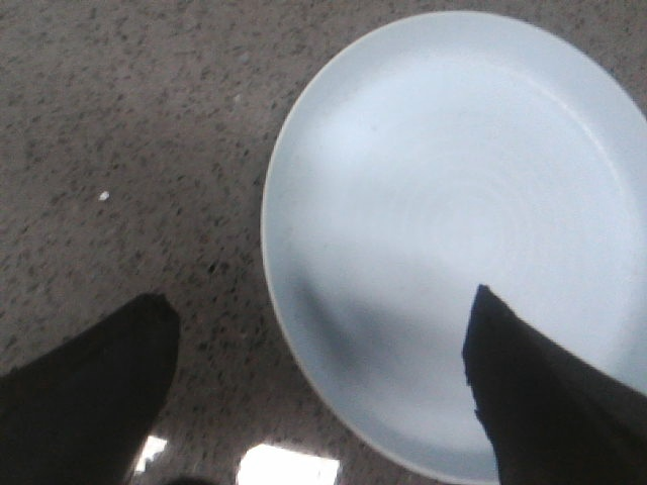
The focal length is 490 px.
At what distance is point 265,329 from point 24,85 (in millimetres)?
136

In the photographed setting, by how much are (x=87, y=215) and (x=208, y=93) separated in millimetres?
70

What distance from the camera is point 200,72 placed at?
21.5 cm

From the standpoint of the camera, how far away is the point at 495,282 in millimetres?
221

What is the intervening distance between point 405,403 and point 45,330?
139mm

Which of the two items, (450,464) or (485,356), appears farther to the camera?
(450,464)

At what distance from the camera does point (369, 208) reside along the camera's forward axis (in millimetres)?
216

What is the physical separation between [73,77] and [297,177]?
100mm

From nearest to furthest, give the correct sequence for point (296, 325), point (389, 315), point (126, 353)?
point (126, 353)
point (296, 325)
point (389, 315)

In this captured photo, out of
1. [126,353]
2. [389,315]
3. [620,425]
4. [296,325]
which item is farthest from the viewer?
[389,315]

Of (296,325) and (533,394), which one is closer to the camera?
(533,394)

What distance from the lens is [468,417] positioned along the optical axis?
204mm

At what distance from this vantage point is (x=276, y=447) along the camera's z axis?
0.618 ft

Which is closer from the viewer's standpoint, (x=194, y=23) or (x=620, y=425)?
(x=620, y=425)

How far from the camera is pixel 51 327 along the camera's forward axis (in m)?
0.181

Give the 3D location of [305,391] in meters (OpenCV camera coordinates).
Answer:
(-0.007, 0.067, 0.195)

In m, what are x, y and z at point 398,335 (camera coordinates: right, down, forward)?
(0.031, 0.049, 0.208)

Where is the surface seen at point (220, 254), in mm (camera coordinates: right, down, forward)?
(-42, 14, 200)

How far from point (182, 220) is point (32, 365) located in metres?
0.124

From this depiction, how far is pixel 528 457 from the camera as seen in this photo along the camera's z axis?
86 mm

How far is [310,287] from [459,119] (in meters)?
0.106

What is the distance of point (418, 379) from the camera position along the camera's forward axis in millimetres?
205

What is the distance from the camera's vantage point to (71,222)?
19.0cm
